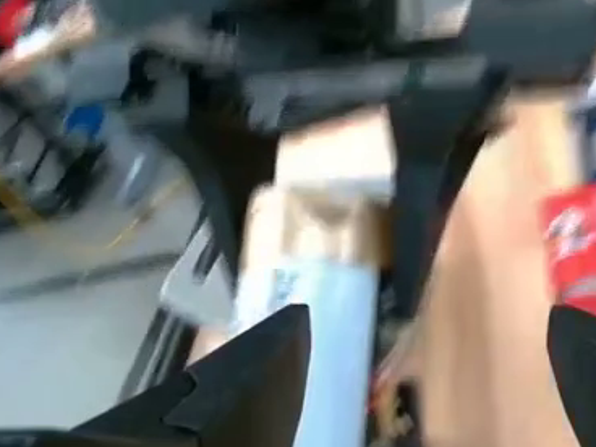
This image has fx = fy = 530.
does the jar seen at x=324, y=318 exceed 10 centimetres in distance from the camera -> Yes.
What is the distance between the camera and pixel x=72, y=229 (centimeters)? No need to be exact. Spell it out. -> Two hundred eighty-two centimetres.
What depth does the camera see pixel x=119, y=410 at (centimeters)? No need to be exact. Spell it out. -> Seven centimetres.
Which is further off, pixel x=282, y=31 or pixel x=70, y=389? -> Pixel x=70, y=389.
